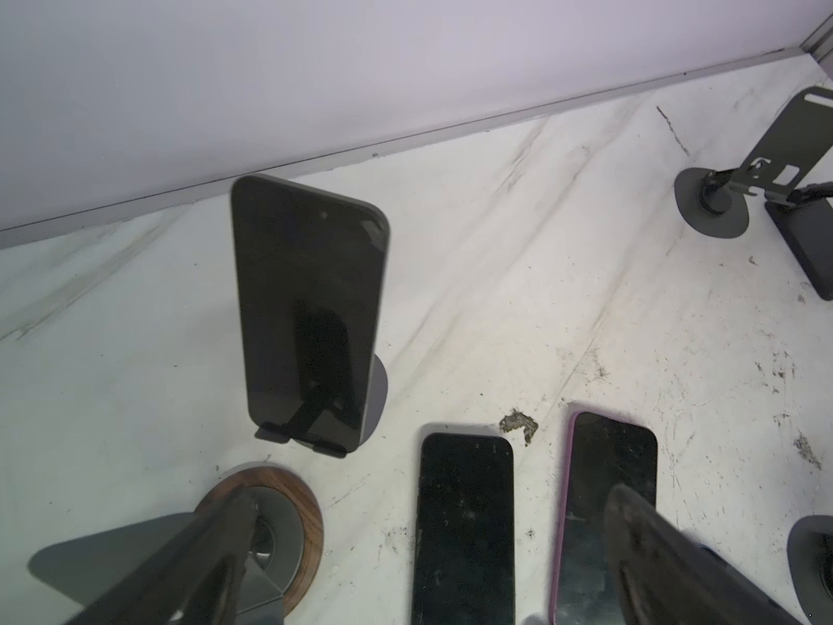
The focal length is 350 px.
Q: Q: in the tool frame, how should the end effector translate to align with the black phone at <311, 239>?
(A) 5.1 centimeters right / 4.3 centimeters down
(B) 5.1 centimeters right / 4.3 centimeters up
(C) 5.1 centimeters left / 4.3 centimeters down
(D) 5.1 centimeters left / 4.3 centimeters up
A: (D)
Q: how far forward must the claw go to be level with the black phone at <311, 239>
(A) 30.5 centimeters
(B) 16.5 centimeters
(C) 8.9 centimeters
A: (C)
